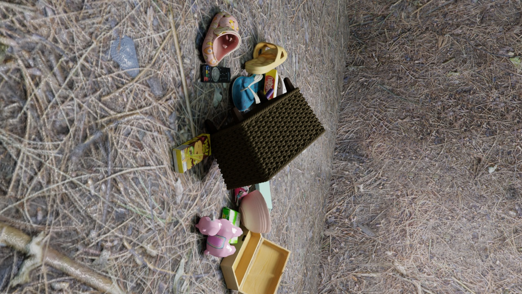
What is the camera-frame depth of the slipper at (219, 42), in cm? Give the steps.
Edges: (233, 16), (210, 66)
Real size across the view ≈ 15.1 cm
Size in the image = √((233 - 210)² + (66 - 16)²) = 55 px
Focal length ≈ 370 px
Depth = focal length · real size / size in the image = 370 · 15.1 / 55 = 101.6 cm
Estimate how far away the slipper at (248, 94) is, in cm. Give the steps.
Edges: (243, 76), (243, 111)
Real size across the view ≈ 12.2 cm
Size in the image = 111 - 76 = 35 px
Depth = focal length · real size / size in the image = 370 · 12.2 / 35 = 129.0 cm
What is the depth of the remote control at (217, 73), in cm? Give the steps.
Edges: (200, 73), (230, 73)
Real size across the view ≈ 8.5 cm
Size in the image = 230 - 200 = 30 px
Depth = focal length · real size / size in the image = 370 · 8.5 / 30 = 104.8 cm
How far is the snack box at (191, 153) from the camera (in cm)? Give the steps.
Edges: (173, 163), (210, 143)
Real size across the view ≈ 10.8 cm
Size in the image = √((210 - 173)² + (163 - 143)²) = 42 px
Depth = focal length · real size / size in the image = 370 · 10.8 / 42 = 95.1 cm
